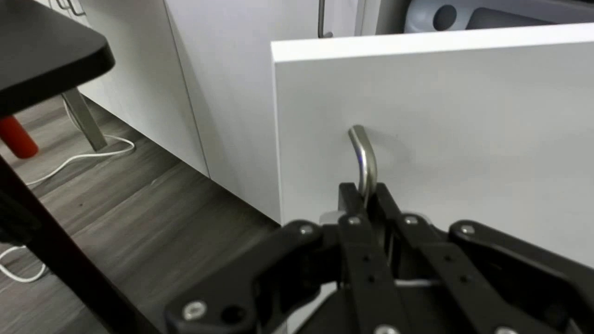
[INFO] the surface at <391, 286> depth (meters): 0.085
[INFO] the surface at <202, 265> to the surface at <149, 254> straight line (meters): 0.166
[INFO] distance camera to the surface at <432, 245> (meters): 0.104
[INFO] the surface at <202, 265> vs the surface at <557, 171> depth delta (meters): 0.882
